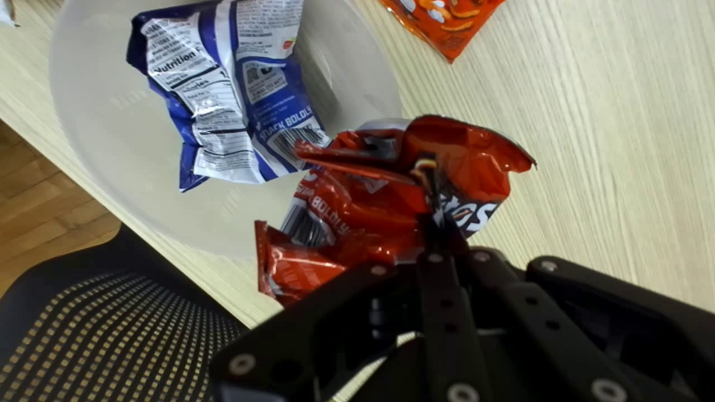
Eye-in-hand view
Tell me how far into the scene pixel (25, 80) sits, measured from the camera. [m] The camera is 0.314 m from pixel (25, 80).
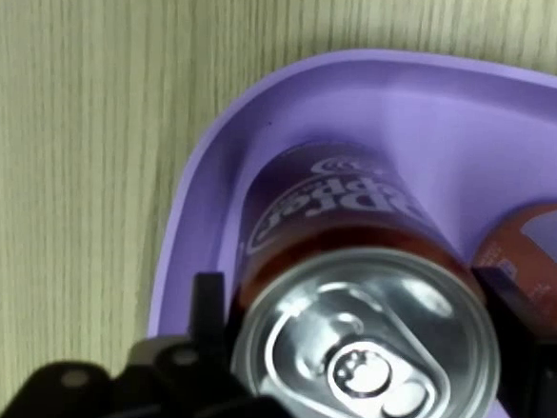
Tell me how far into the scene pixel (242, 154) sits, measured from the camera. [m] The camera is 0.243 m from pixel (242, 154).
